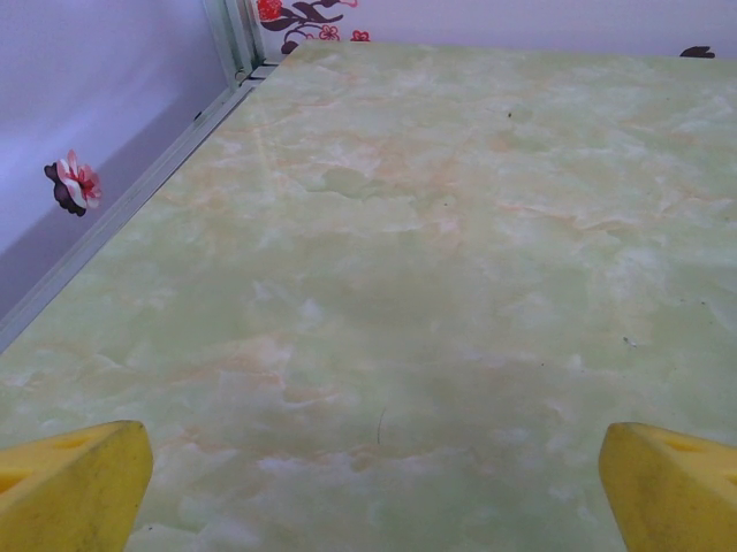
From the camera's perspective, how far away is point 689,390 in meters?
0.172

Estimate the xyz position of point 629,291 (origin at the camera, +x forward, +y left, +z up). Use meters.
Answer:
(0.205, -0.119, -0.007)

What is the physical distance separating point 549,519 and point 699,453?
0.087 metres

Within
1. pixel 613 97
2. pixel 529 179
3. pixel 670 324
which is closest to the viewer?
pixel 670 324

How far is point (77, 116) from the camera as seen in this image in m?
0.314

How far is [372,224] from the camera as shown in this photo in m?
0.250

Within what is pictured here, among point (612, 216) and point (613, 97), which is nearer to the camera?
point (612, 216)

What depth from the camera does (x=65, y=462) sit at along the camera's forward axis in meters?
0.072

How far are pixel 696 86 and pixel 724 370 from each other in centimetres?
25.1

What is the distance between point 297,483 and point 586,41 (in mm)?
412

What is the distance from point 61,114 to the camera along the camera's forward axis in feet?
0.995

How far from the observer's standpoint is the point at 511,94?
33.9 cm

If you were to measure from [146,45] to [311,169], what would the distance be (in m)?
0.198

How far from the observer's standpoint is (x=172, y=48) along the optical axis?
1.272ft

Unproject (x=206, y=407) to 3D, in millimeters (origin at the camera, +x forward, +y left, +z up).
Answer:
(183, 66, -54)

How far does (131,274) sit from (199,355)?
0.073 metres

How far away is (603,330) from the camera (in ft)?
0.632

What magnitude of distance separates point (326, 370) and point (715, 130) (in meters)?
0.292

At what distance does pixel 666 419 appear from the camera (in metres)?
0.165

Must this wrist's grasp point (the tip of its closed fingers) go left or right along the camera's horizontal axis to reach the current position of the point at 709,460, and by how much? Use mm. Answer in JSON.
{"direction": "right", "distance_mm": 54}

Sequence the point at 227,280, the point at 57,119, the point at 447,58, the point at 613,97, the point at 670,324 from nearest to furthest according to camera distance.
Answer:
the point at 670,324
the point at 227,280
the point at 57,119
the point at 613,97
the point at 447,58

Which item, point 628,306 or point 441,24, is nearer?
point 628,306

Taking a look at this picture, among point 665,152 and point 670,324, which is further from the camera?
point 665,152

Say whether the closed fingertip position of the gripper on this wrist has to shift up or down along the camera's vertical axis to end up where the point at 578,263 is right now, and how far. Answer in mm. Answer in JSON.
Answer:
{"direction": "up", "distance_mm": 35}

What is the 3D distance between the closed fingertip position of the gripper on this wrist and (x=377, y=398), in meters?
0.087

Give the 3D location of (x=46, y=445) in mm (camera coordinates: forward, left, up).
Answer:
(78, 56, -30)

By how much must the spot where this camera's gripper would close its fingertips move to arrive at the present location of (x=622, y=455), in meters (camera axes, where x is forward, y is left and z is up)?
(-0.009, -0.048, -0.005)
